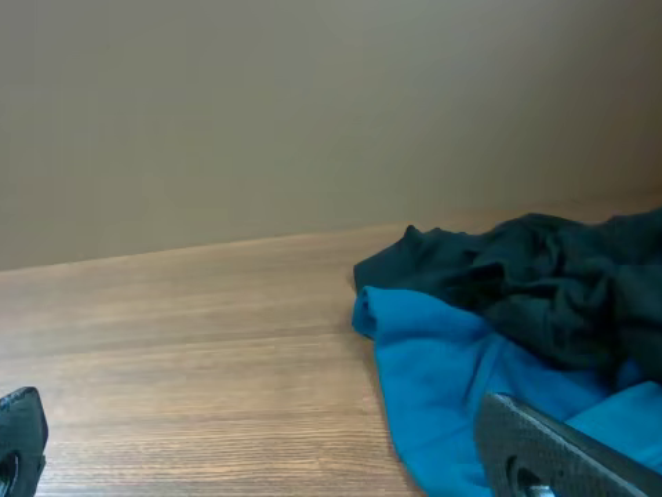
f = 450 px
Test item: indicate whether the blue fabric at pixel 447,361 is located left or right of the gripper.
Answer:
Right!
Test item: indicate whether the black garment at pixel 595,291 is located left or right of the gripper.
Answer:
Right!
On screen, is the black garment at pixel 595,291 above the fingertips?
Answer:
Yes.
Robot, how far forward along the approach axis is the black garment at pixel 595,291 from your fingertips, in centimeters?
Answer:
Roughly 18.1 centimeters.
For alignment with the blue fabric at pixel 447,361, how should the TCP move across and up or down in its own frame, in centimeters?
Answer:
To center the blue fabric at pixel 447,361 on the tool axis, the gripper moves 12.9 centimeters to the right and 14.1 centimeters down.
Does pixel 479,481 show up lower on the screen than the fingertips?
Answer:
Yes.
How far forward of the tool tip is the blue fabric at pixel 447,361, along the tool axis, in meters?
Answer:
Estimated 0.193 meters.
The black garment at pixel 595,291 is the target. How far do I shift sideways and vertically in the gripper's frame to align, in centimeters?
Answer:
You'd move 21.1 centimeters to the right and 7.5 centimeters down.
